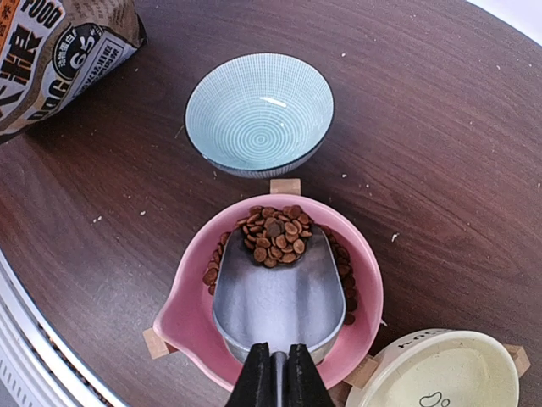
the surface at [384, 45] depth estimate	29 cm
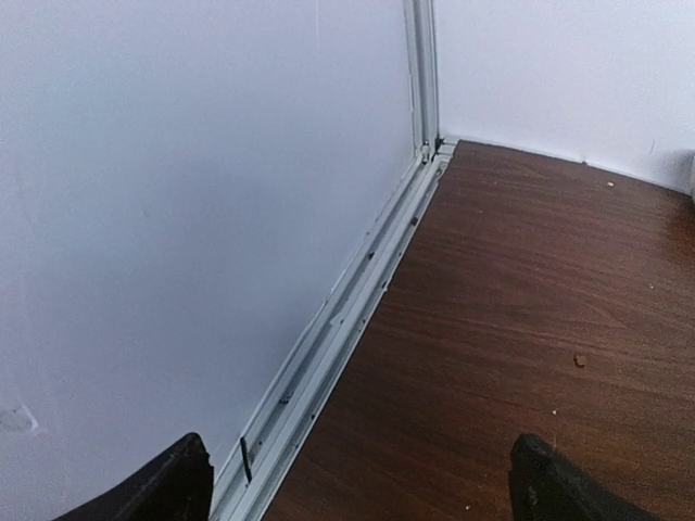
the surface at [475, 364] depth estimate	24 cm
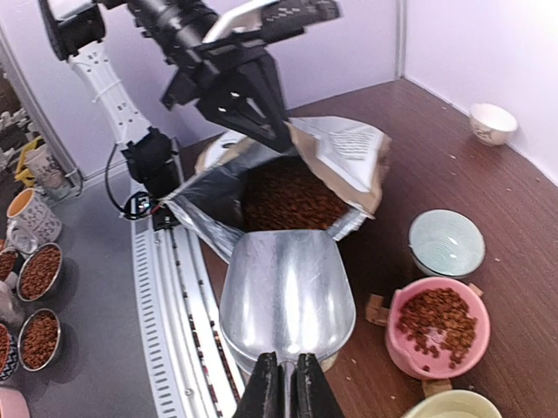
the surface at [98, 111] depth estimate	60 cm
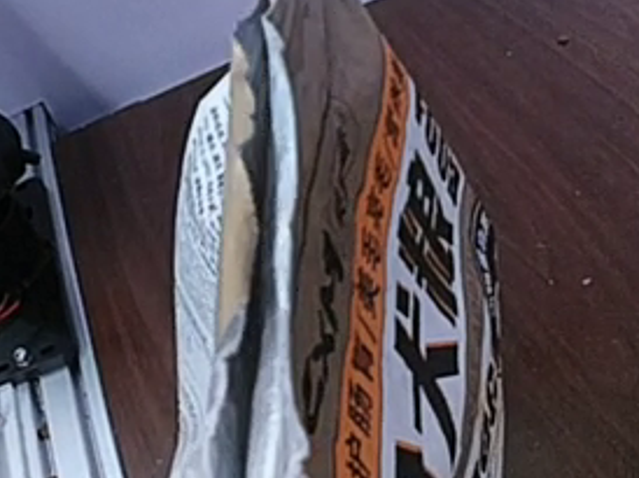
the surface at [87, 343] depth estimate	51 cm
